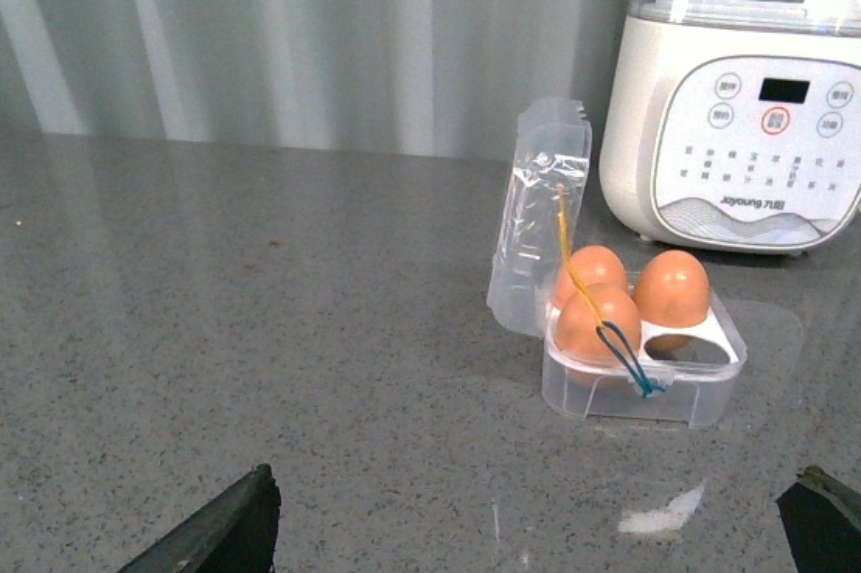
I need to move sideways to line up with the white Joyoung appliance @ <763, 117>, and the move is nineteen centimetres right.
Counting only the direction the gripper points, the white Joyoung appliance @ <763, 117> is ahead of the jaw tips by thirty-seven centimetres.
